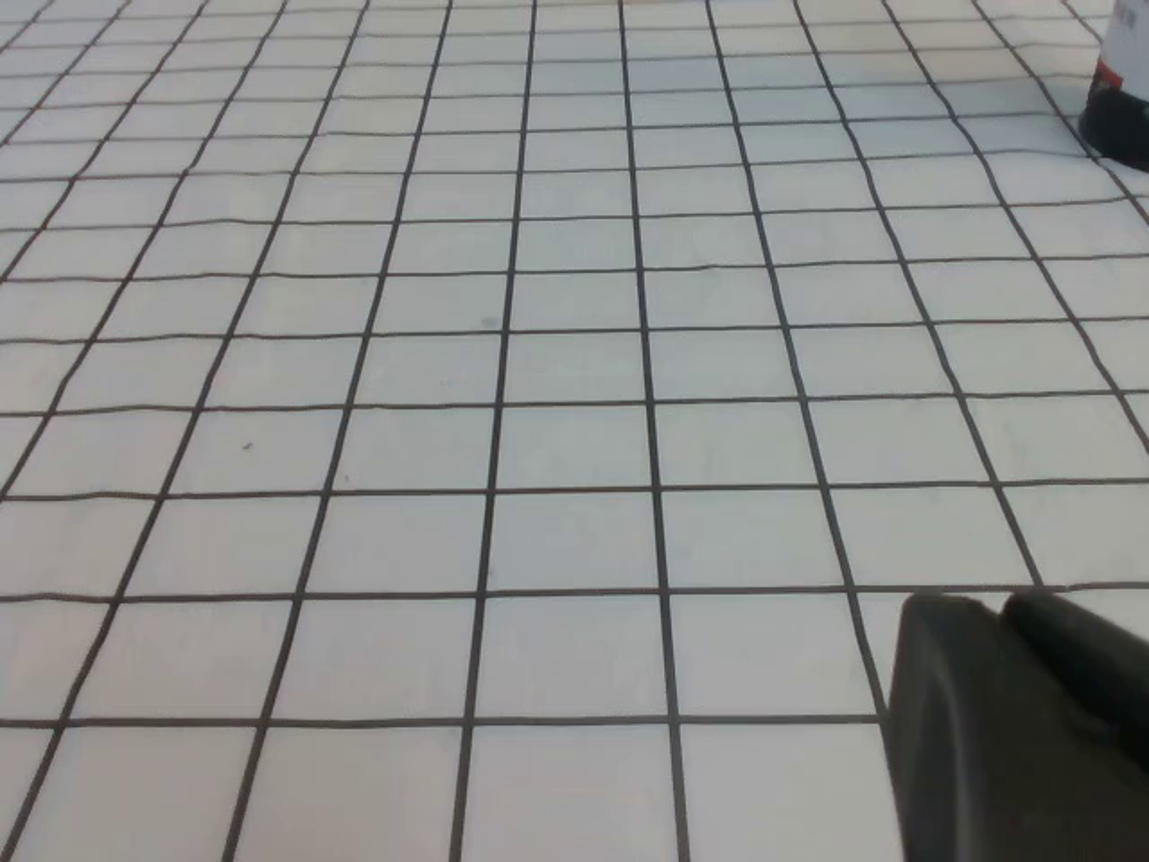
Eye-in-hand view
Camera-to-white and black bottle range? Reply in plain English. It's 17.6 inches away.
